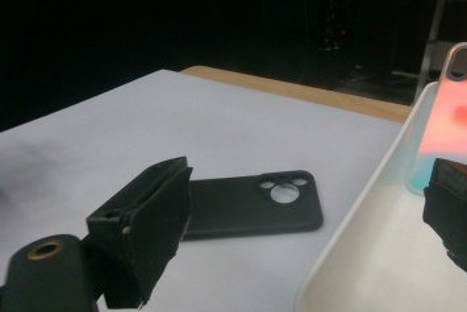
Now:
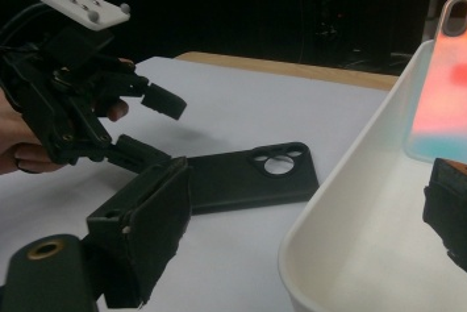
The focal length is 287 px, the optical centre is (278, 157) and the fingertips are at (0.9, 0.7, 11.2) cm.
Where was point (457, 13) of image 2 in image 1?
[461, 60]
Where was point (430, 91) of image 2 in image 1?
[433, 130]
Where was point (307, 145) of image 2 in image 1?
[312, 174]
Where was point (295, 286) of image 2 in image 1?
out of view
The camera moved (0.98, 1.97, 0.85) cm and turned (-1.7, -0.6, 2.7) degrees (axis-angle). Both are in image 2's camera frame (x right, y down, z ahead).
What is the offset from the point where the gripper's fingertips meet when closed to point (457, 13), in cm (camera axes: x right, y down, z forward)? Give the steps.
In image 1: (461, 60)
Lens distortion: small
With the camera's turn undone = (461, 60) rotated by (1.7, 0.6, -2.7) degrees = (462, 41)
Parallax in y = 41 - 13 = 28 px
Pixels from centre = 41 - 157 = -116 px
Depth = (focal length × move down - pixels from centre × move ahead) / parallax = (287 × 1.97 - (-116) × 0.85) / 28 = (565.39 - (-98.6)) / 28 = 663.99 / 28 = 23.7 cm
Right of the camera ≈ 14.9 cm
Down from the camera ≈ -12.0 cm
From the fingertips = (right, down, depth) - fingertips = (14.9, -12.0, 23.7) - (0.9, 0.7, 11.2) = (14.0, -12.7, 12.5) cm
If I closed now, would that point be between the fingertips? no
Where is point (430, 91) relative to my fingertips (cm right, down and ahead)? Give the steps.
In image 1: (433, 130)
Lens distortion: small
With the camera's turn undone = (433, 130) rotated by (1.7, 0.6, -2.7) degrees = (436, 114)
Parallax in y = 114 - 91 = 23 px
Pixels from centre = 114 - 157 = -43 px
Depth = (focal length × move down - pixels from centre × move ahead) / parallax = (287 × 1.97 - (-43) × 0.85) / 23 = (565.39 - (-36.55)) / 23 = 601.94 / 23 = 26.2 cm
Right of the camera = (x - centre x) × depth / focal length = (430 - 278) × 26.2 / 287 = 13.9 cm
Down from the camera = (y - centre y) × depth / focal length = (91 - 157) × 26.2 / 287 = -6.0 cm
From the fingertips = (right, down, depth) - fingertips = (13.9, -6.0, 26.2) - (0.9, 0.7, 11.2) = (13.0, -6.7, 15.0) cm
If I closed now, would that point be between the fingertips? no
